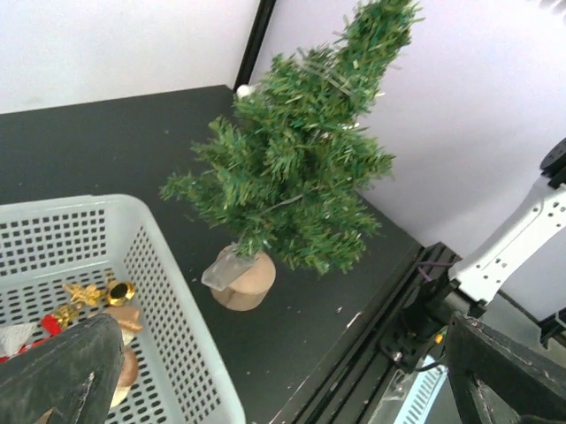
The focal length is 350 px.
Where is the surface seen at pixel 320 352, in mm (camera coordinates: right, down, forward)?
(57, 215, 538)

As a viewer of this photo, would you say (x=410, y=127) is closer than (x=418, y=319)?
No

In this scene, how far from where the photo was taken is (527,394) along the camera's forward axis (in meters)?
0.06

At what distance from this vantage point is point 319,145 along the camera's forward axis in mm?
330

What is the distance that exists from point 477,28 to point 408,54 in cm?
13.8

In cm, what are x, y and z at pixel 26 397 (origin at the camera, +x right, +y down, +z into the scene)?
(-4.6, 3.3, 6.2)

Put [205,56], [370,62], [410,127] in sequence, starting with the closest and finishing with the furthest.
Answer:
[370,62], [410,127], [205,56]

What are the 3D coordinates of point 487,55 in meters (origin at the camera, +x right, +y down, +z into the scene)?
(0.400, -0.313, 0.675)

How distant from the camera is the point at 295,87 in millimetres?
329

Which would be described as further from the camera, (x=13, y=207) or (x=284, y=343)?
(x=284, y=343)

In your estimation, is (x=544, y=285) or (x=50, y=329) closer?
(x=50, y=329)

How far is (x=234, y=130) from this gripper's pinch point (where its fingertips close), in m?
0.27

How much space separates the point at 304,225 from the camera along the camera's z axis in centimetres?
39.5

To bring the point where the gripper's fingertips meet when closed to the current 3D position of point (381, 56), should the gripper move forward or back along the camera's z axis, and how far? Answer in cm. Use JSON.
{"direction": "forward", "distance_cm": 19.8}

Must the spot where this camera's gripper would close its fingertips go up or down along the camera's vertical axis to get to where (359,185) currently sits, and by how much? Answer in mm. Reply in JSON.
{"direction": "up", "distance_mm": 61}

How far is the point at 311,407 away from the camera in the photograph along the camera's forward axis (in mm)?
478

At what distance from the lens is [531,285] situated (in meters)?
0.78

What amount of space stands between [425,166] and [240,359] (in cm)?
61.6

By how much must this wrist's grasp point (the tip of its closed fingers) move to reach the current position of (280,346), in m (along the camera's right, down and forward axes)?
(-0.005, 0.165, 0.424)

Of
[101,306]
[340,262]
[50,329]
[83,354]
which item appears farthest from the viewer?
[101,306]

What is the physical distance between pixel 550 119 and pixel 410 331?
1.581ft

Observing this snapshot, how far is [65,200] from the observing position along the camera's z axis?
0.43 m

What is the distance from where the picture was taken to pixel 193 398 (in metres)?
0.39

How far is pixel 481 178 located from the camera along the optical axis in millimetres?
766

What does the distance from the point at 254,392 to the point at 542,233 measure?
17.61 inches

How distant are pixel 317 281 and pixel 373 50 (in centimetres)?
43.1

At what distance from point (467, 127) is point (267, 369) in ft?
2.09
